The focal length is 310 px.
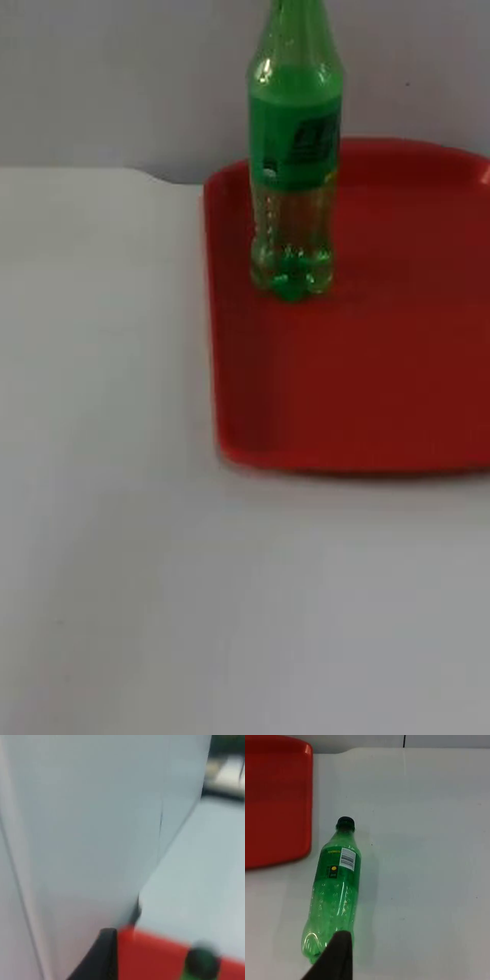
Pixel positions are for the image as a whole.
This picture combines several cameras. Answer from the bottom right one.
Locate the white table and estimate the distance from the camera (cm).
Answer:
(448, 863), 50.5 cm

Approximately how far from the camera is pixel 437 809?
59.1 centimetres

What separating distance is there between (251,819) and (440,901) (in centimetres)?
35.8

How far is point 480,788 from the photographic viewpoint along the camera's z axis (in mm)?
633

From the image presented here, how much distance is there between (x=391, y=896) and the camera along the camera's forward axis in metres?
0.462

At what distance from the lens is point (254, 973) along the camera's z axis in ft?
1.265

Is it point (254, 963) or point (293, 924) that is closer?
point (254, 963)

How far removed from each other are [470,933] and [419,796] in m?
0.295

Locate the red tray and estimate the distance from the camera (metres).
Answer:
(259, 811), 0.578 metres

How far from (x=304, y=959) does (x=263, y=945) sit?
60 mm

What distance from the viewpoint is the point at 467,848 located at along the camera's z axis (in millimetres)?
527

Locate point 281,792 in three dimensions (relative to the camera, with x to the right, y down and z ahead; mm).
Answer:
(-167, -126, 615)

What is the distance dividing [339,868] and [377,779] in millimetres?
297

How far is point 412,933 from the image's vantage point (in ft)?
1.388

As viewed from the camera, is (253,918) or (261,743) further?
(261,743)

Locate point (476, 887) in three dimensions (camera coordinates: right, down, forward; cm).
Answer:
(16.4, 4.5, 47.4)

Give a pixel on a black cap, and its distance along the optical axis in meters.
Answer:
(345, 823), 0.506 meters

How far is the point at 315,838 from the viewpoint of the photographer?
538 mm

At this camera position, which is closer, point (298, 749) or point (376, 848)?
point (376, 848)

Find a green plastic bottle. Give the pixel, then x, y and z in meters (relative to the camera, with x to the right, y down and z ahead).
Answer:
(334, 896), at (-0.042, 0.049, 0.392)

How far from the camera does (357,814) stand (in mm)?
580
